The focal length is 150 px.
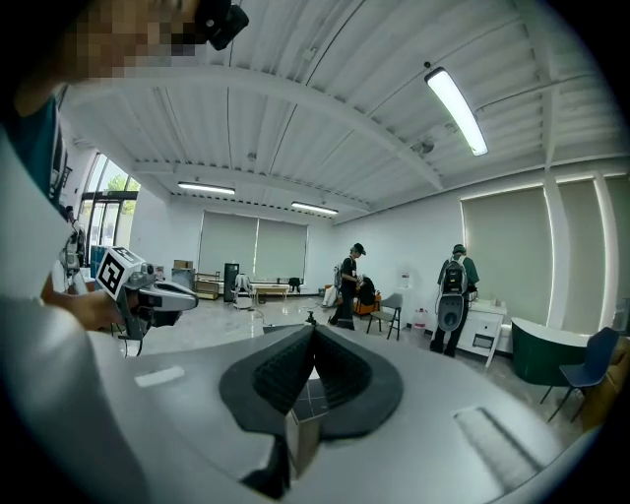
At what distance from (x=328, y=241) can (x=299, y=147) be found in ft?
12.885

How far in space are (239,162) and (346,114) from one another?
6.775 feet

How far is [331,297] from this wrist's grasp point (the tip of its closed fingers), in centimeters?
420.5

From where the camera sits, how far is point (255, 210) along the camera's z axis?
15.182ft

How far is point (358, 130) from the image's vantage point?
133.6 centimetres

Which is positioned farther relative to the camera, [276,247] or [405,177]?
[276,247]

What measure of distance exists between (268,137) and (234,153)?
2.427 feet

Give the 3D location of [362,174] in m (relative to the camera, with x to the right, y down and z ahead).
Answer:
(0.907, -1.463, 2.571)

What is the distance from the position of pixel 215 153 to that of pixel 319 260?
4.442 metres

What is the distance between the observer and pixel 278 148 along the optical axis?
197.7 centimetres

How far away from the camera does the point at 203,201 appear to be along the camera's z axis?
3.974 m

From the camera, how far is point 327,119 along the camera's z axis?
1425 mm

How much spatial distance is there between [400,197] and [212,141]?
3841mm

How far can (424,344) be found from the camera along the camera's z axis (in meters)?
2.011

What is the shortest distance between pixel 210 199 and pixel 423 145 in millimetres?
5370

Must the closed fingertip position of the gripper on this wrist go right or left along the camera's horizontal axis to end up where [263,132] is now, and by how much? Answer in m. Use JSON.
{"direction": "left", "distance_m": 0.686}

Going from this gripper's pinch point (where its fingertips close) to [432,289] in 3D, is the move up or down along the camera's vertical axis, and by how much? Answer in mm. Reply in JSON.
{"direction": "down", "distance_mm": 700}

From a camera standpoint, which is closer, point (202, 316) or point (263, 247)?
point (202, 316)

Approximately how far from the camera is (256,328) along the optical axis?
251.5cm

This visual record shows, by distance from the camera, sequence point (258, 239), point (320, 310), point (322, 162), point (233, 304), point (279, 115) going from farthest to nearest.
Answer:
point (258, 239)
point (320, 310)
point (233, 304)
point (322, 162)
point (279, 115)

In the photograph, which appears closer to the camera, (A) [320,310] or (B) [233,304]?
(B) [233,304]

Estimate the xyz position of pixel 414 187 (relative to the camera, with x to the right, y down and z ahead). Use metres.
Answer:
(2.160, -1.390, 2.722)

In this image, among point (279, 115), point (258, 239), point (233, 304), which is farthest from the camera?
point (258, 239)

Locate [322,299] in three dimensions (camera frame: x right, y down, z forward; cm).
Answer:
(26.3, 168.2, 507.2)

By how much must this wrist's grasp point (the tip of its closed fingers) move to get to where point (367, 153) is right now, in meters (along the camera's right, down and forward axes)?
(0.809, -1.555, 1.848)

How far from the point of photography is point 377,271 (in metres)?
3.801

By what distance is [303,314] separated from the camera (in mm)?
3530
